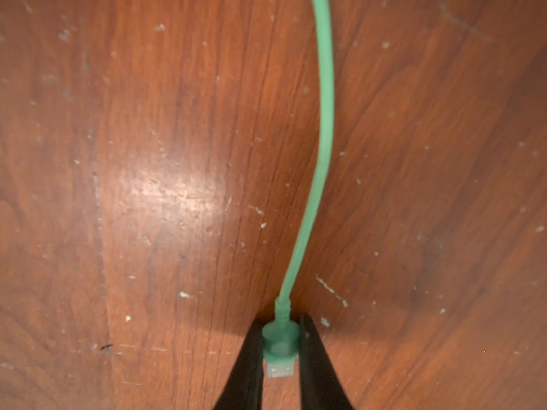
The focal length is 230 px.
- how far away is the plug at (280, 341) from the camera in this shot
[A] 276 mm [B] 49 mm [C] 155 mm [D] 87 mm
- [D]
- Is pixel (421, 289) at less than 50 mm from the camera?
[A] Yes [B] No
- [B]
- Camera distance of pixel (105, 64)?
[A] 61 mm [B] 34 mm [C] 108 mm
- [A]
- Along the viewing direction, how far away is pixel (54, 119)?
[A] 67 mm [B] 31 mm
- [A]
- How long would a straight line from pixel (421, 289) to the plug at (280, 341) be?
[A] 56 mm [B] 189 mm [C] 103 mm
- [A]
